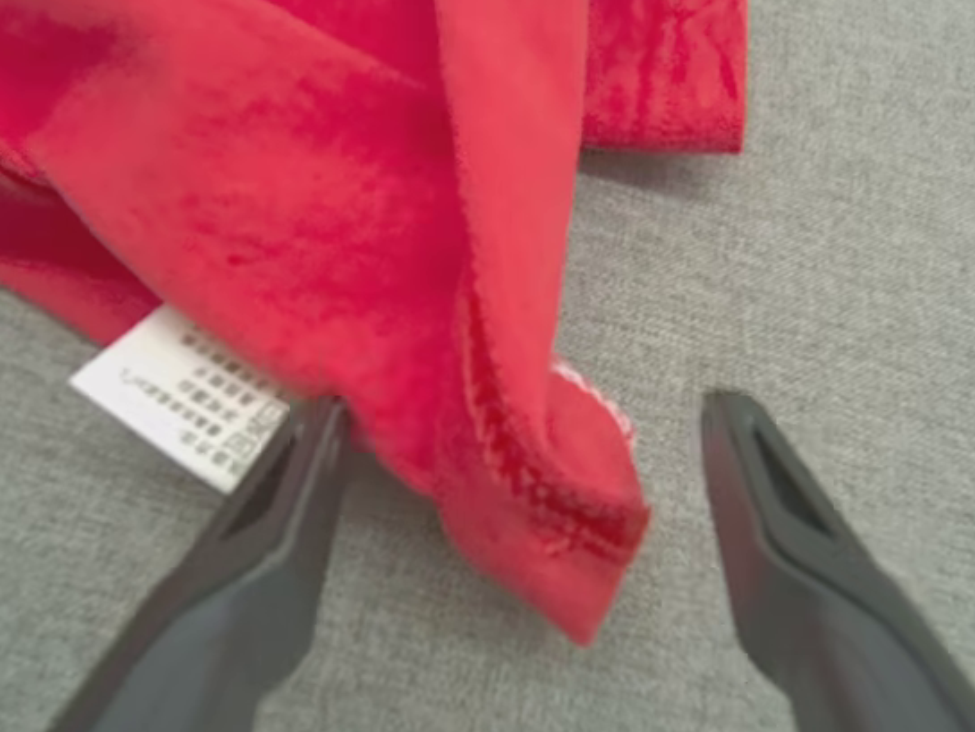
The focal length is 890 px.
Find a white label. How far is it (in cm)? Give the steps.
Position in the image: (185, 398)
Opposite edges: (146, 441), (218, 343)
Span in the image = sqrt((218 - 146)^2 + (441 - 343)^2) = 122 px
Actual span ≈ 1.5 cm
Depth = focal length * actual span / span in the image = 890 * 1.5 / 122 = 10.9 cm
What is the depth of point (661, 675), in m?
0.119
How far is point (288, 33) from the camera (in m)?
0.112
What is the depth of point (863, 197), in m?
0.169
